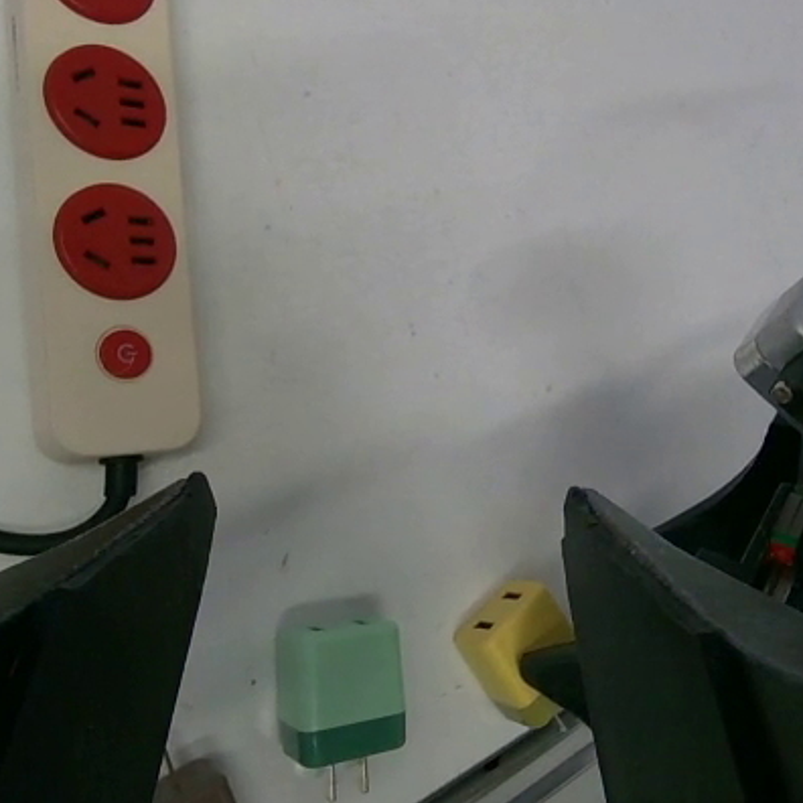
Which way, and how far, should the hand shift sideways to be centered on the power strip? From here, 3.5 inches left.
how much to nudge the hand left or right for the round red button Roughly 3.3 inches left for the round red button.
my fingertips and the yellow plug, less than 10 inches apart? Yep
How far forward, along the gripper's axis, is the round red button from the tips of the jaws? Around 3.3 inches to go.
